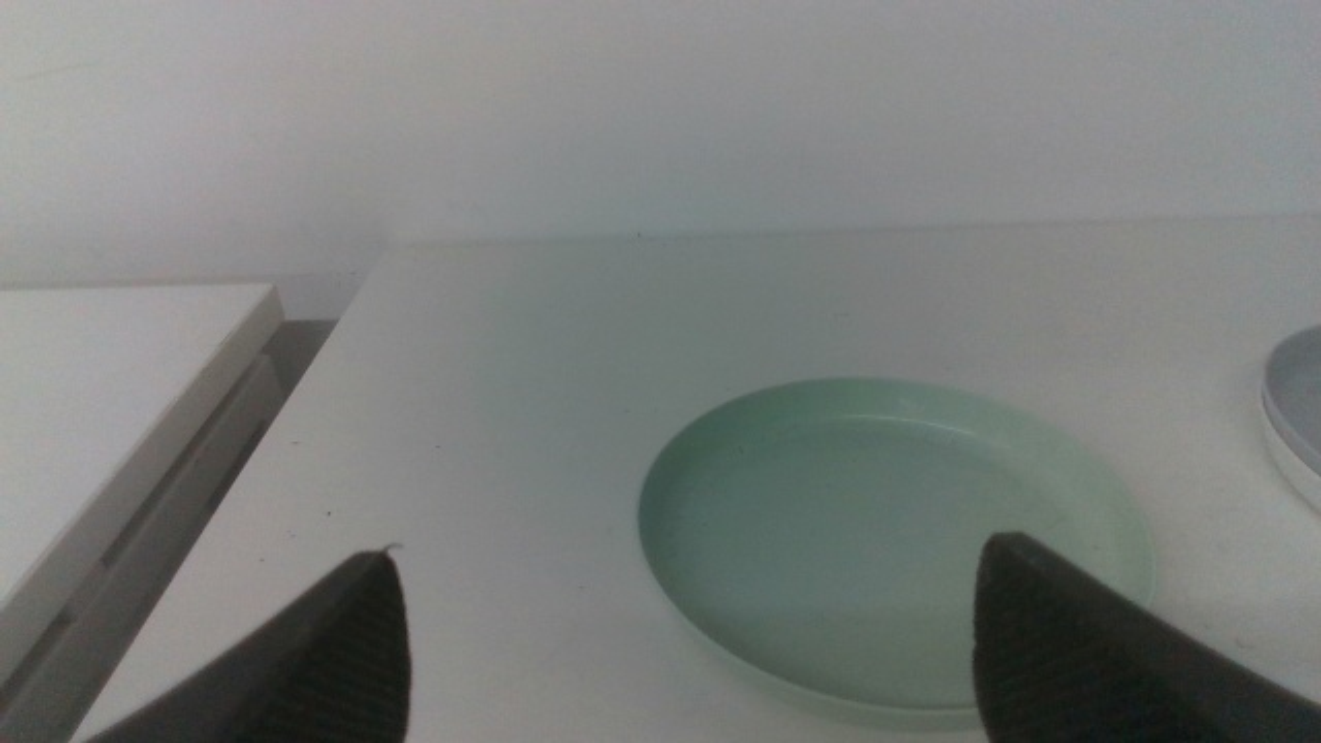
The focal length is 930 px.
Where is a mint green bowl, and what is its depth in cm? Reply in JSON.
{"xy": [832, 492], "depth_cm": 39.6}
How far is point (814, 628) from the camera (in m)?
0.333
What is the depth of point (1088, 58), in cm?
57.0
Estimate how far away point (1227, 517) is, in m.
0.374
